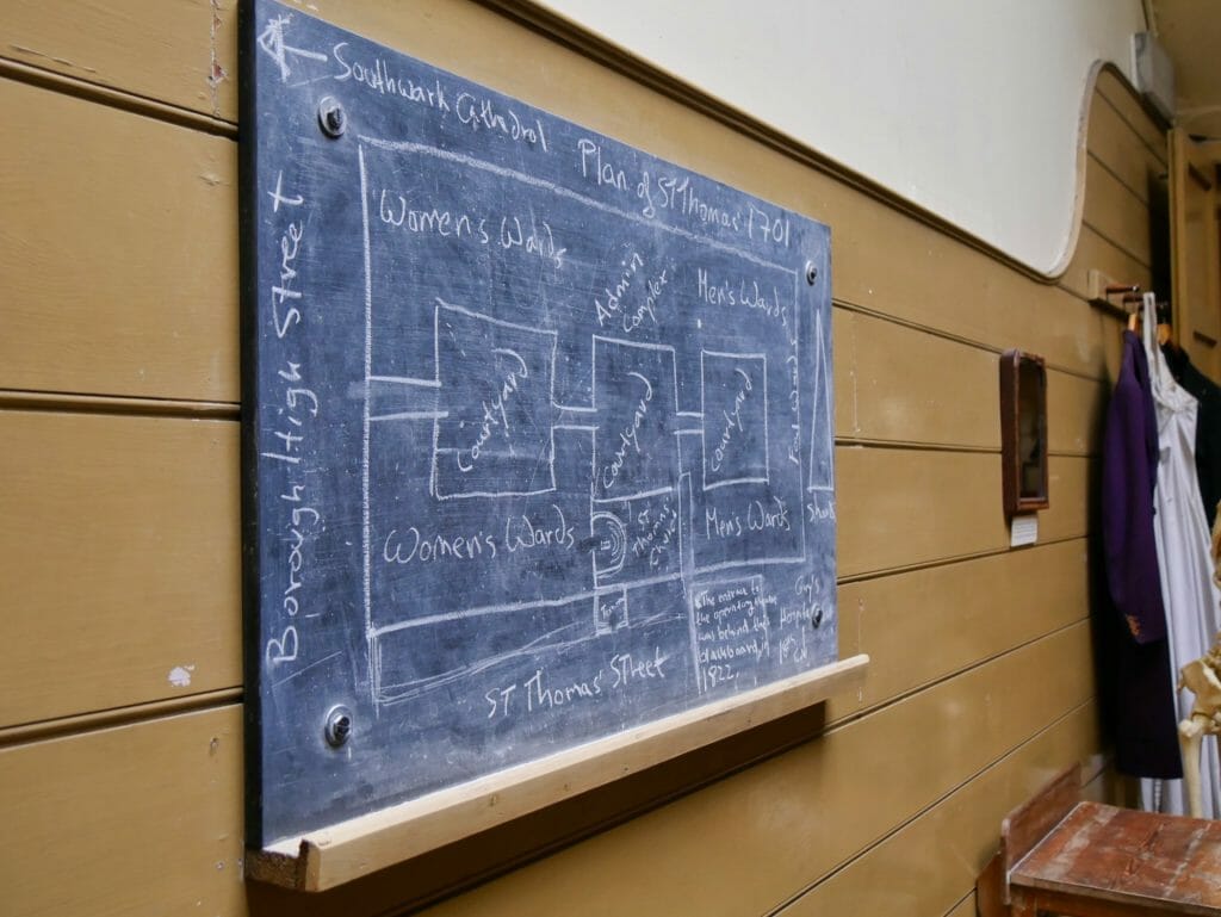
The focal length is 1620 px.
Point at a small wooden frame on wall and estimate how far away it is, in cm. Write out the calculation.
Pixel: (1023, 432)
Edge pixels: (1020, 351), (1024, 512)
Size in the image = √((1024 - 1020)² + (512 - 351)²) = 161 px
True size ≈ 33.9 cm
Depth = focal length · true size / size in the image = 1620 · 33.9 / 161 = 341.1 cm
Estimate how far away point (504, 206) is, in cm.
205.0
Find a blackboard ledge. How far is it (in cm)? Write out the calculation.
Pixel: (528, 786)
Edge pixels: (255, 879), (866, 664)
Size in the image = √((866 - 255)² + (879 - 664)²) = 648 px
True size ≈ 79.5 cm
Depth = focal length · true size / size in the image = 1620 · 79.5 / 648 = 198.8 cm
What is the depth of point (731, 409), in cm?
238.0
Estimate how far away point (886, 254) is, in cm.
286.0
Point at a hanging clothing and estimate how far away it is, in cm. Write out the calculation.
Pixel: (1134, 580)
Edge pixels: (1127, 332), (1141, 774)
Size in the image = √((1141 - 1127)² + (774 - 332)²) = 442 px
True size ≈ 104.4 cm
Depth = focal length · true size / size in the image = 1620 · 104.4 / 442 = 382.6 cm
